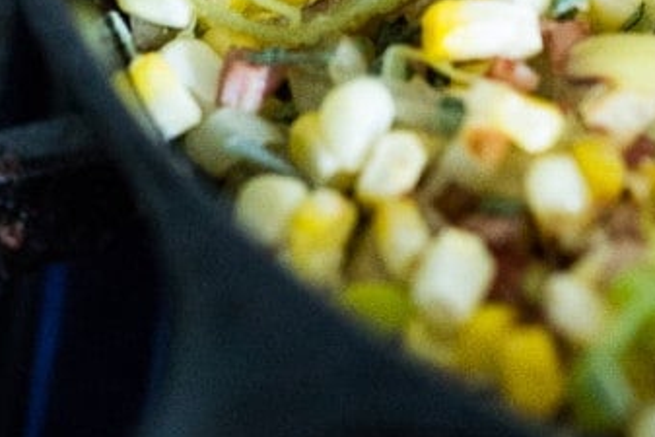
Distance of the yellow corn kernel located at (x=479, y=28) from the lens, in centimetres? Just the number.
27.1
